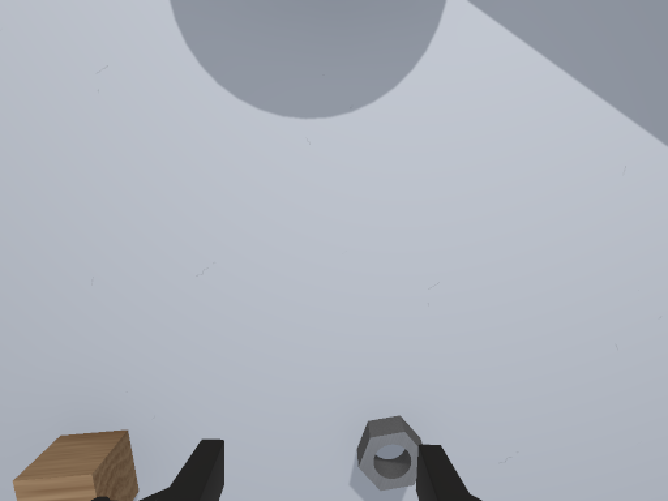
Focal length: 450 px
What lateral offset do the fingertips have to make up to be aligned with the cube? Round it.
4 inches to the left.

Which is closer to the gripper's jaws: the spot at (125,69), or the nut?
The nut.

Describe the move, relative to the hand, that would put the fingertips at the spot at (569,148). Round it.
4 inches to the right, then 4 inches up, then 3 inches forward.

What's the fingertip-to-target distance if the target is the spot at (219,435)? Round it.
About 4 inches.

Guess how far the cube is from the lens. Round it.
About 7 inches.

